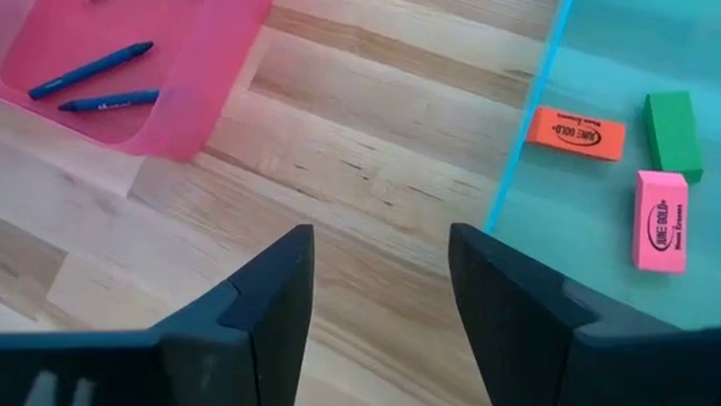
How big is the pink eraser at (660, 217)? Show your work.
Real span ≈ 4.9 cm
Edges: (658, 270), (663, 172)
Span in the image = √((663 − 658)² + (270 − 172)²) = 98 px
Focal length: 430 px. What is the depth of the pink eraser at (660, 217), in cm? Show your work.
Depth = focal length × real span / span in the image = 430 × 4.9 / 98 = 21.5 cm
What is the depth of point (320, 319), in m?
0.236
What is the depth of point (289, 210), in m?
0.251
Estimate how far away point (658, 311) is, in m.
0.215
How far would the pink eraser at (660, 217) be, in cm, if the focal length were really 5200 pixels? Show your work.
Depth = focal length × real span / span in the image = 5200 × 4.9 / 98 = 260.0 cm
